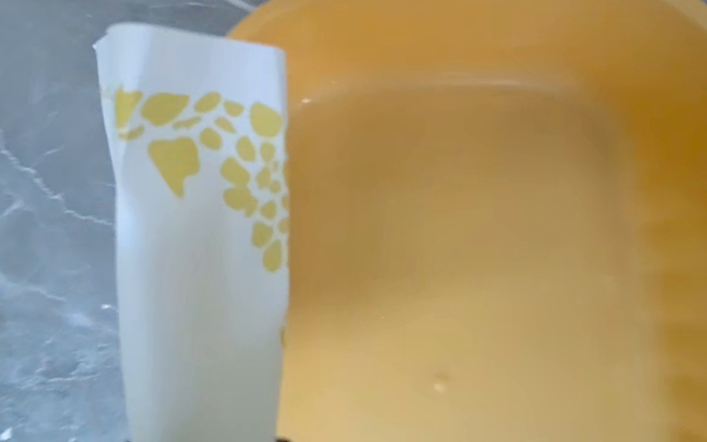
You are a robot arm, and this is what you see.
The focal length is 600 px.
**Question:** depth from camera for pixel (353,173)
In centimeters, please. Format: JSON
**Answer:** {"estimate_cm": 25.0}

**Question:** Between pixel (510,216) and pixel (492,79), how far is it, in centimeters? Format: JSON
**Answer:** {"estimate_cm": 5.0}

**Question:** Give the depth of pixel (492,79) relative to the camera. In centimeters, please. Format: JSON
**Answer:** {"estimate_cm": 25.6}

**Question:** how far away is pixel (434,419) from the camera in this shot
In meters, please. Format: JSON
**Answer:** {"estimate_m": 0.242}

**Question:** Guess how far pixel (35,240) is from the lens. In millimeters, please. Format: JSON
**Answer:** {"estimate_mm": 255}

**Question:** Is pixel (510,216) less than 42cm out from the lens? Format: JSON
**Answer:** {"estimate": true}

